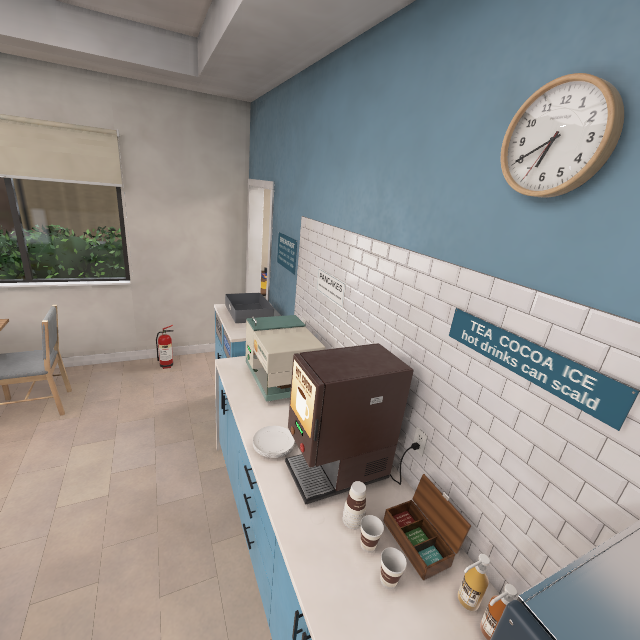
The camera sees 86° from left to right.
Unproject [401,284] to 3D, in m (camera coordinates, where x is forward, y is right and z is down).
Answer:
(1.629, 0.385, -0.168)

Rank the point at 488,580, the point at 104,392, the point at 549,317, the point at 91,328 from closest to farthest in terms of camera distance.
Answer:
1. the point at 549,317
2. the point at 488,580
3. the point at 104,392
4. the point at 91,328

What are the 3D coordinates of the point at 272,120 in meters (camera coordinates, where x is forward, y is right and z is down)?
(3.106, -0.428, -1.800)

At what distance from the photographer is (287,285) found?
3.056m

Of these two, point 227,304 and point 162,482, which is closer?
point 162,482

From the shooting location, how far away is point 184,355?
4368 millimetres

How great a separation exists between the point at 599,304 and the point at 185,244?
385.9 centimetres

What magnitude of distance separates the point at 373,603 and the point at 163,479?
1.977 meters

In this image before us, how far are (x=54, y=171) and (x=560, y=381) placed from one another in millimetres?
4107

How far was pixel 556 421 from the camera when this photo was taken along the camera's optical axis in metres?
1.025

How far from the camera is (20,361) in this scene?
3022mm

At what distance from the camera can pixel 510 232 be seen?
3.679 ft

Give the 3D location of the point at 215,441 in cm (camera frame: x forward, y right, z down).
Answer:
(301.6, -91.5, 106.4)

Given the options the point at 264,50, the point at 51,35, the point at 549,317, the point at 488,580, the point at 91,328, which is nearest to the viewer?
the point at 549,317

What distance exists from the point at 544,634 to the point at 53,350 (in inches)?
155.52

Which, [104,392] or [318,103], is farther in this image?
[104,392]

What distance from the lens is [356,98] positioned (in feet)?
6.132

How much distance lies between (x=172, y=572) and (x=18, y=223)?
337.0cm

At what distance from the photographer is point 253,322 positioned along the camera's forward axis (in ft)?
7.906

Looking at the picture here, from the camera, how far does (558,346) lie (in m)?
1.005

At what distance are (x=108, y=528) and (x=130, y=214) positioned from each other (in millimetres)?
2870

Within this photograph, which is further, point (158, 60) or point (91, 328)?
point (91, 328)

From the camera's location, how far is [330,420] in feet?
4.493
